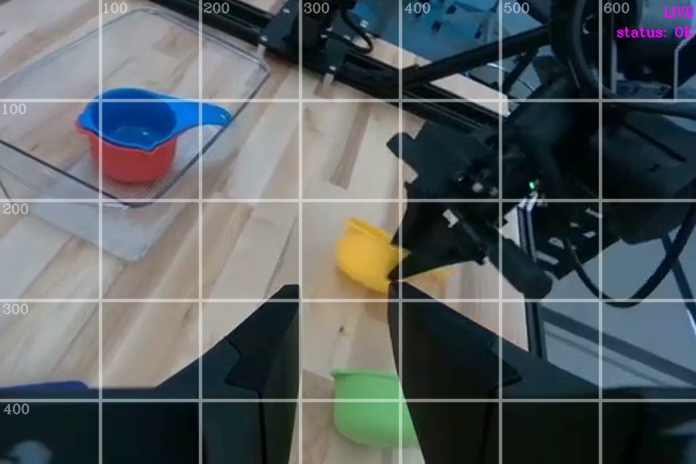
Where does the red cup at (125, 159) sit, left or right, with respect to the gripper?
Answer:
Left.
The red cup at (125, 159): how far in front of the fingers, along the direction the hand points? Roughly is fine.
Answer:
31 cm.
